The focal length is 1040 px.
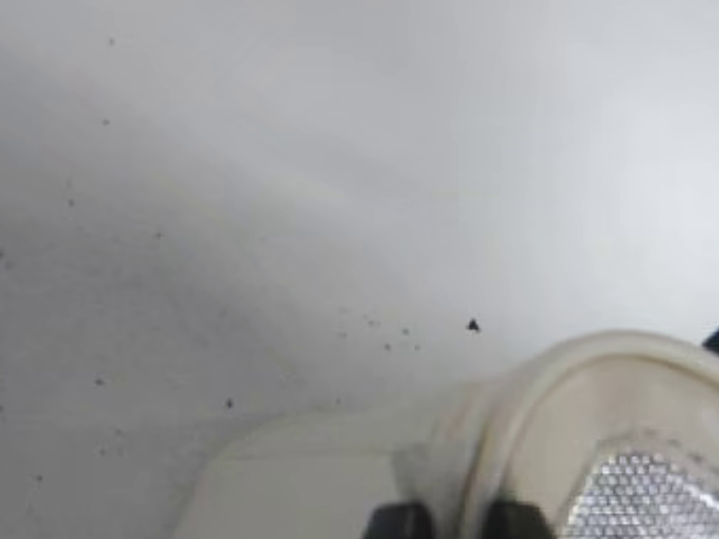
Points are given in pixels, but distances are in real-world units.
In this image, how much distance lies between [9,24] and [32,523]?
0.111 metres

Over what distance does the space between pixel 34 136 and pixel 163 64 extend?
35 mm

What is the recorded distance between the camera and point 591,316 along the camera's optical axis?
0.285 meters

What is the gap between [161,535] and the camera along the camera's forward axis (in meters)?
0.236

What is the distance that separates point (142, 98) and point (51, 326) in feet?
0.189

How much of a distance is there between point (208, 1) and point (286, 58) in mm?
23

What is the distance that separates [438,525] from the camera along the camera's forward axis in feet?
0.375

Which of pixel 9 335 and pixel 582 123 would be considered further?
pixel 582 123

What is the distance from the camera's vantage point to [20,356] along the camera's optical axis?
231 mm

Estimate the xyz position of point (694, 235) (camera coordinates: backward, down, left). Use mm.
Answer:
(-303, -10, -99)

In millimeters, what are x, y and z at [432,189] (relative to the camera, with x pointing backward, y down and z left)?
(-275, -21, -19)

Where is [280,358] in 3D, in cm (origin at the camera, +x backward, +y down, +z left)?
(-25.2, 2.1, 1.9)

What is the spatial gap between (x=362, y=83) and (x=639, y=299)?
0.099m

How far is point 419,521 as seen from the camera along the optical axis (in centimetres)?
11.0

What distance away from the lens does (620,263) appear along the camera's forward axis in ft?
0.956

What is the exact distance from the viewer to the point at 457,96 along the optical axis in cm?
28.2

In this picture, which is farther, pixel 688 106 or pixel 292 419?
pixel 688 106

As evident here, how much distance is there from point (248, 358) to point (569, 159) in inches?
4.29

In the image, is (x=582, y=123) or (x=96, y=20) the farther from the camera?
(x=582, y=123)

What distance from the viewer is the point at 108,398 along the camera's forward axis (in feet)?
0.775

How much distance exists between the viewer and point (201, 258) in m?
0.249
